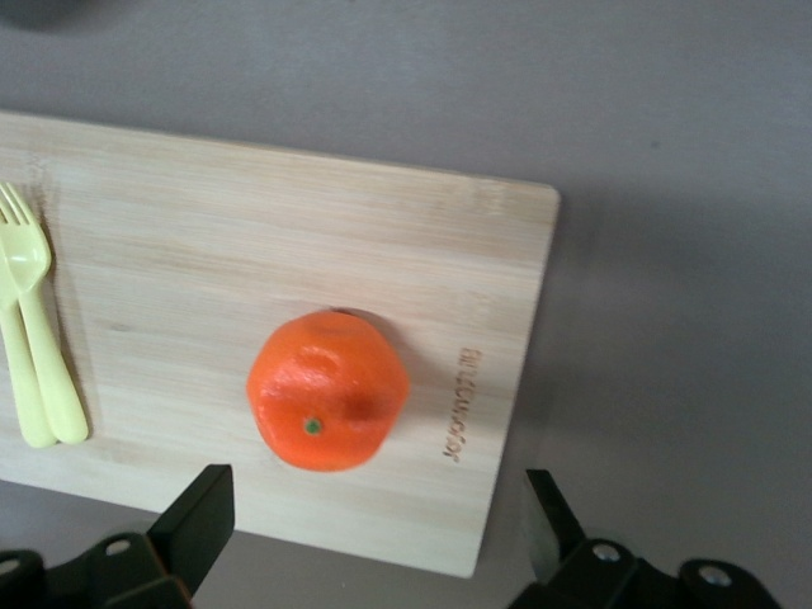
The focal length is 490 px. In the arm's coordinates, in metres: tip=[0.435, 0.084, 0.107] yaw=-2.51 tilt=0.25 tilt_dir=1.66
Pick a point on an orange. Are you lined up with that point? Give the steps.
Orange: at (327, 391)
Spot straight below the gripper: (409, 389)
Error right in the picture ≈ -0.032 m
Error up in the picture ≈ 0.012 m
Picture right, in the arm's axes = (cos(yaw), sin(yaw)) = (cos(-2.51), sin(-2.51)) = (-0.807, -0.590)
Picture up, in the arm's axes = (-sin(yaw), cos(yaw)) = (0.590, -0.807)
Move = error right × picture right + error up × picture up = -0.032 × (-0.807, -0.590) + 0.012 × (0.590, -0.807) = (0.033, 0.009) m
New position = tip + move = (0.435, 0.084) + (0.033, 0.009) = (0.468, 0.093) m
Length of the move = √(0.033² + 0.009²) = 0.034 m
Lined up (within 0.02 m)? 0.034 ≥ 0.02, so no
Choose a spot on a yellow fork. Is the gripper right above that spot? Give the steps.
Yellow fork: at (33, 330)
Spot straight below the gripper: (409, 389)
Error right in the picture ≈ -0.216 m
Error up in the picture ≈ 0.019 m
Picture right, in the arm's axes = (cos(yaw), sin(yaw)) = (cos(-2.51), sin(-2.51)) = (-0.807, -0.590)
Picture up, in the arm's axes = (-sin(yaw), cos(yaw)) = (0.590, -0.807)
Move = error right × picture right + error up × picture up = -0.216 × (-0.807, -0.590) + 0.019 × (0.590, -0.807) = (0.186, 0.112) m
New position = tip + move = (0.435, 0.084) + (0.186, 0.112) = (0.621, 0.196) m
Length of the move = √(0.186² + 0.112²) = 0.217 m
Lined up (within 0.02 m)? 0.217 ≥ 0.02, so no
